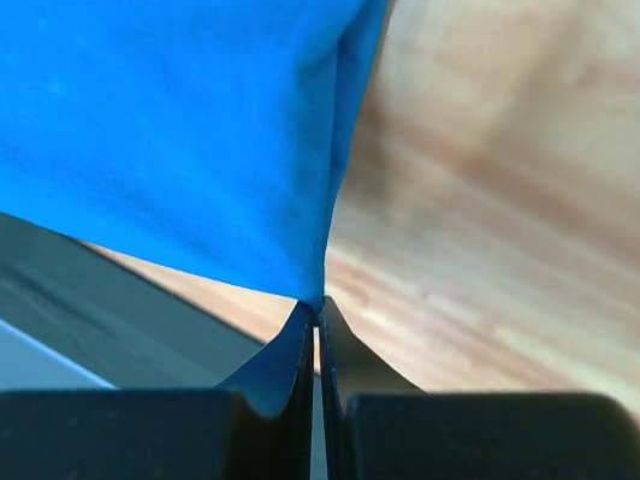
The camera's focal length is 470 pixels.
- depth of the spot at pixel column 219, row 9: 11 centimeters
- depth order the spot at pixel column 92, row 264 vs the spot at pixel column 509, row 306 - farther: The spot at pixel column 92, row 264
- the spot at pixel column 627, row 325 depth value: 14 centimeters
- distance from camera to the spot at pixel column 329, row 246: 17 centimeters
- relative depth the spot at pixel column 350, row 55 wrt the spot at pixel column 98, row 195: -3 centimeters
